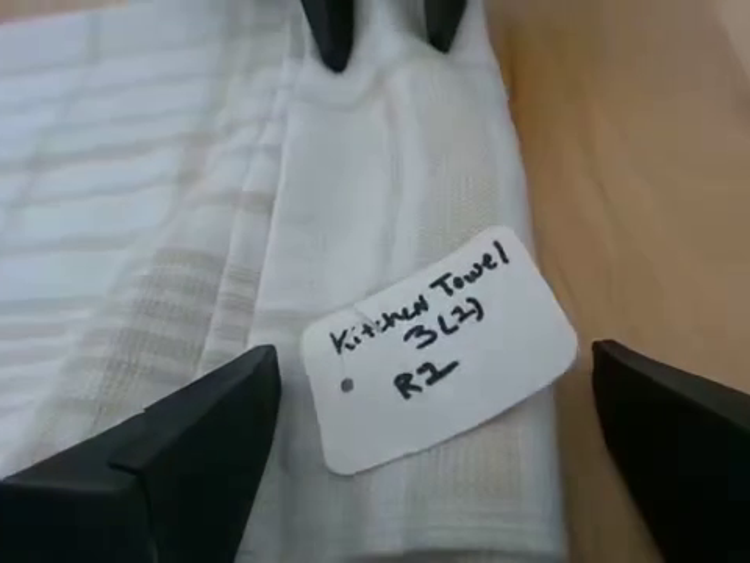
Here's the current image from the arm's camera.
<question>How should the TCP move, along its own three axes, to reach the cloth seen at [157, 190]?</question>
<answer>0.079m left, 0.031m up, 0.058m forward</answer>
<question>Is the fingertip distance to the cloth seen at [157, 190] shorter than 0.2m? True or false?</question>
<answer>true</answer>
